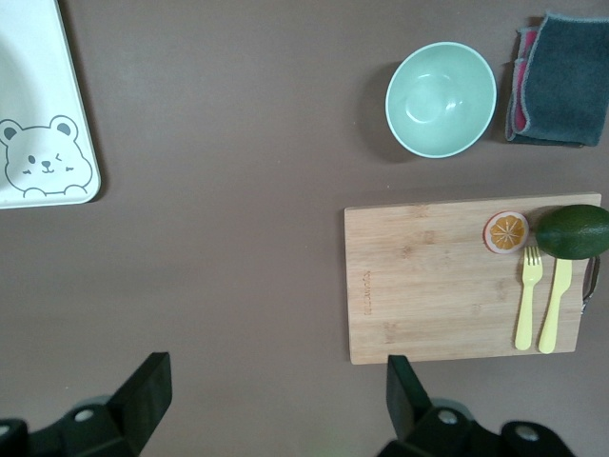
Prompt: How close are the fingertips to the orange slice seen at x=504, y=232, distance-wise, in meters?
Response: Around 0.419 meters to the orange slice seen at x=504, y=232.

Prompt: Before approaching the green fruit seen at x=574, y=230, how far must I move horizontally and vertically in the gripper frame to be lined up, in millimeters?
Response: To line the gripper up with the green fruit seen at x=574, y=230 in its own frame, it should move 324 millimeters to the right and 29 millimeters up.

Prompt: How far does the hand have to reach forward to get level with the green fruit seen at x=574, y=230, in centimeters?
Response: 26.2 centimeters more.

